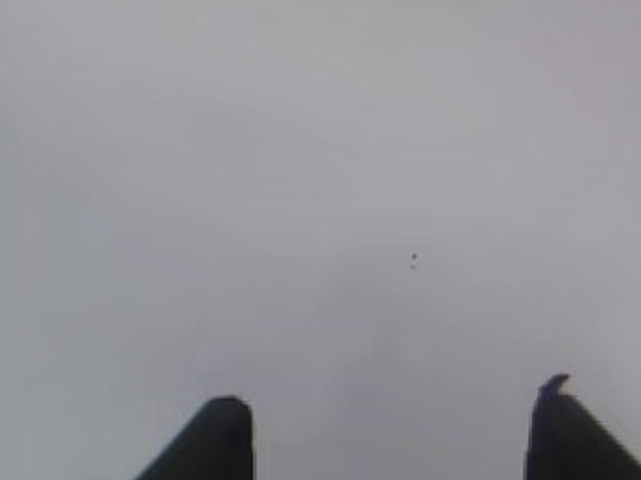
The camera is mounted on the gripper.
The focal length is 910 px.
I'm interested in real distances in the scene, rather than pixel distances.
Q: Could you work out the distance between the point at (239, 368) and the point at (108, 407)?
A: Straight line: 0.042m.
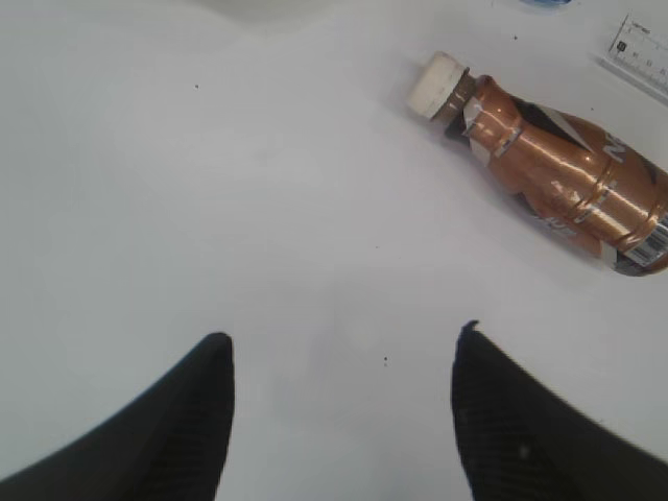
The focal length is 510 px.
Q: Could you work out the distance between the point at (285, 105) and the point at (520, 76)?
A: Straight line: 0.140m.
